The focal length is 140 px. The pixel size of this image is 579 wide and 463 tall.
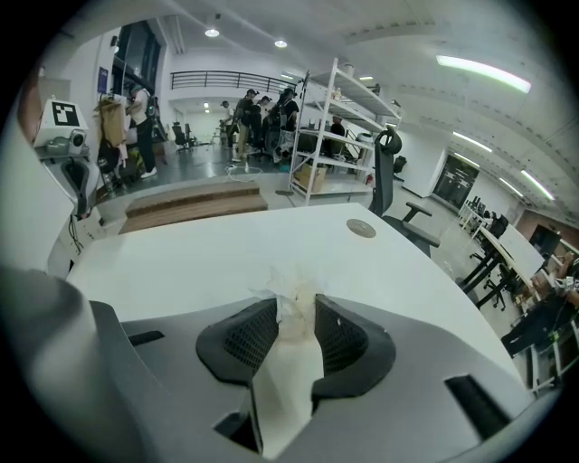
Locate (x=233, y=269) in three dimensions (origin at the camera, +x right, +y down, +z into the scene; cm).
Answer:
(-6.7, 4.1, 13.8)

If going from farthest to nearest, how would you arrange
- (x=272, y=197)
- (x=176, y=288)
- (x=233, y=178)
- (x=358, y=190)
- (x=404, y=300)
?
(x=358, y=190) > (x=272, y=197) > (x=233, y=178) > (x=404, y=300) > (x=176, y=288)

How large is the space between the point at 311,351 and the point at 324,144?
3192 mm

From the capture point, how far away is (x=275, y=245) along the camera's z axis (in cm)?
17.6

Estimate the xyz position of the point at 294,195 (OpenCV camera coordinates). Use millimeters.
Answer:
(-20, -612, 2338)

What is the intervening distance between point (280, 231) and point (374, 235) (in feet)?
0.543

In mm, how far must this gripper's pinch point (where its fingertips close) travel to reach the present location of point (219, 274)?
76

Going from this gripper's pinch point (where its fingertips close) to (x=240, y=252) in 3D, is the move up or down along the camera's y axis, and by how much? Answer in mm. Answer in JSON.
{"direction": "up", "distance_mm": 27}

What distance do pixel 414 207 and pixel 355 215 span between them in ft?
3.634

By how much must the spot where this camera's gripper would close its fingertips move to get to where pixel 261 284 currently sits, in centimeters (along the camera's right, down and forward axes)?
(-2.7, 0.0, 2.1)

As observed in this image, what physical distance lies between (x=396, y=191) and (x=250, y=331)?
594.0 cm

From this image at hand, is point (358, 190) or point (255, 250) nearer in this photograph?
point (255, 250)

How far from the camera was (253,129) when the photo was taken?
254.0cm

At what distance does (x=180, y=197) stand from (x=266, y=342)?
1971 millimetres

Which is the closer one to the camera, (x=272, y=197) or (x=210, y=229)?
(x=210, y=229)

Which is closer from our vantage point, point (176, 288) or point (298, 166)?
point (176, 288)

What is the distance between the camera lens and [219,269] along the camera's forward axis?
13.3cm

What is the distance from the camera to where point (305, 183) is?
209.1 centimetres

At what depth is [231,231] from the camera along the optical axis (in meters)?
0.184

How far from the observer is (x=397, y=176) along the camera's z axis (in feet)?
16.610

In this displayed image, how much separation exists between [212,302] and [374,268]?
194 millimetres

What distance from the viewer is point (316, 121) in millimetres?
1610

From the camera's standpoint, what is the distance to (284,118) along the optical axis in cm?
208.2

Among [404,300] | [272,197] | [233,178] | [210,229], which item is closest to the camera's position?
[404,300]

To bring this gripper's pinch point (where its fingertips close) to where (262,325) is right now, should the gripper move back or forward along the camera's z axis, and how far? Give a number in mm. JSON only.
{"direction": "back", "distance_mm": 27}

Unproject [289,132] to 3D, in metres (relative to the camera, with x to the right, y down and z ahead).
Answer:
(-0.107, -1.841, 2.235)

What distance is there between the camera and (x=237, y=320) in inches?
2.57
